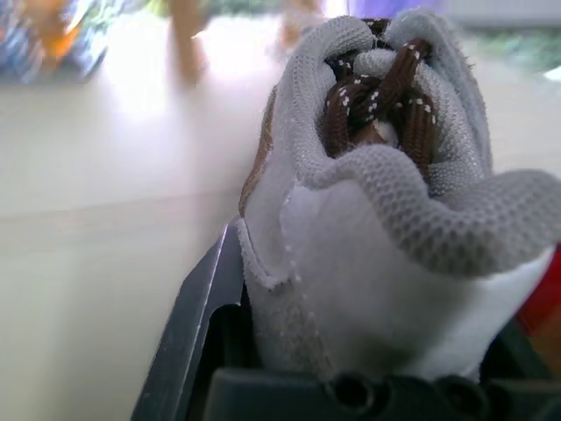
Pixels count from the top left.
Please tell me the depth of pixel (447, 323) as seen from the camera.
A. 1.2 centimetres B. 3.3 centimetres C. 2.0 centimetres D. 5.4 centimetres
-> D
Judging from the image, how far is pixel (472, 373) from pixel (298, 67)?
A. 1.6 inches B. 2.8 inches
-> B
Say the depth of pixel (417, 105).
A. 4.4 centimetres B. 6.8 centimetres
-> B
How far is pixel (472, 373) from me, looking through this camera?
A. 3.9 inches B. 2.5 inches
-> B
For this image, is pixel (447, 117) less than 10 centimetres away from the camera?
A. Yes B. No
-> A
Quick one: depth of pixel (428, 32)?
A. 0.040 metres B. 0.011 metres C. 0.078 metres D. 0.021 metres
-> C
